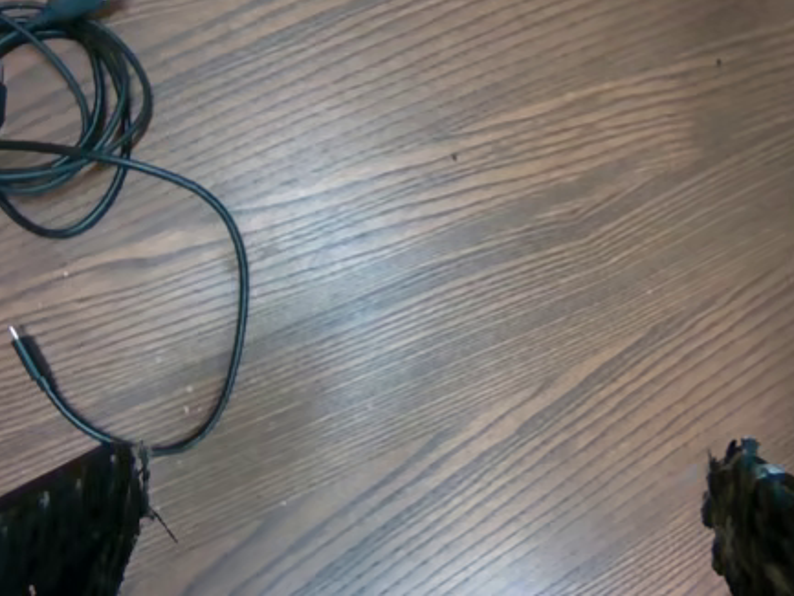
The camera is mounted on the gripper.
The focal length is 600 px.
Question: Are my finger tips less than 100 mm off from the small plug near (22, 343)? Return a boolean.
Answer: false

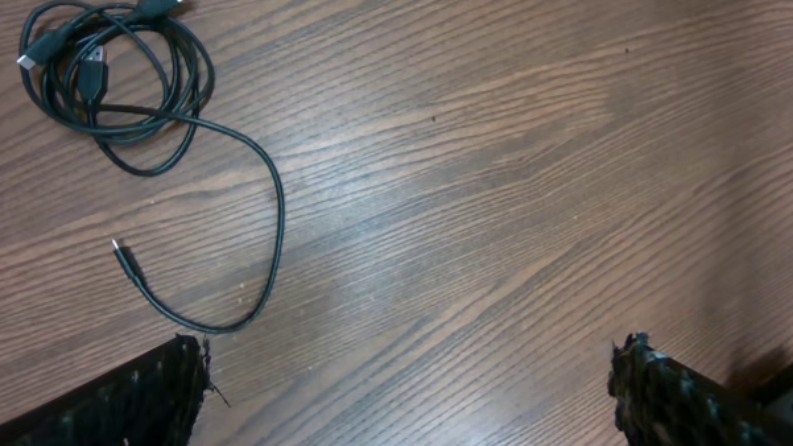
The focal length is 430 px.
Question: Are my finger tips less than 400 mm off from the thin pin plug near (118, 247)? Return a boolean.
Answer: true

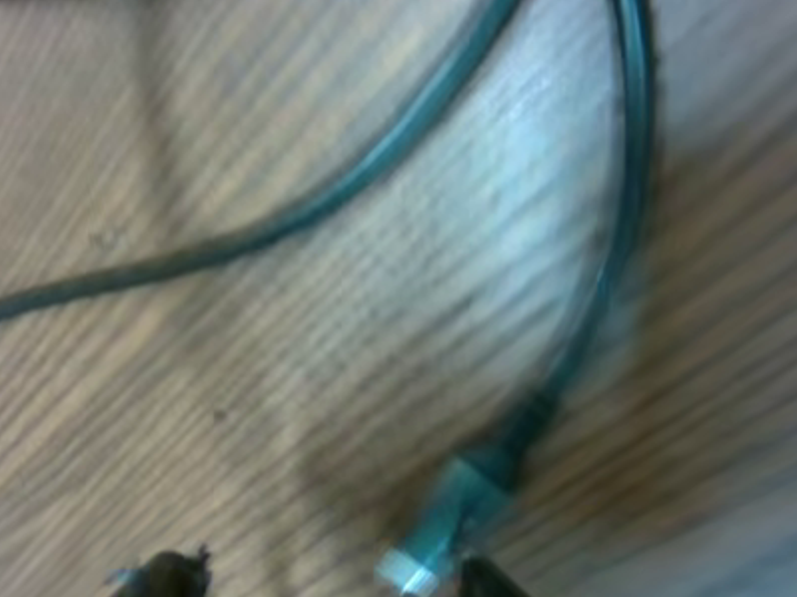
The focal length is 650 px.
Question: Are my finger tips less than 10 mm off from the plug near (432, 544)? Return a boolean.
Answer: false

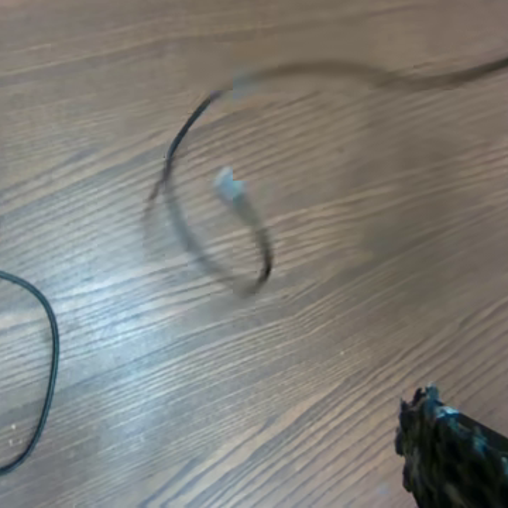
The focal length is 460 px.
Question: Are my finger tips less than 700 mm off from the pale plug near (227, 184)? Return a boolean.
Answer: true

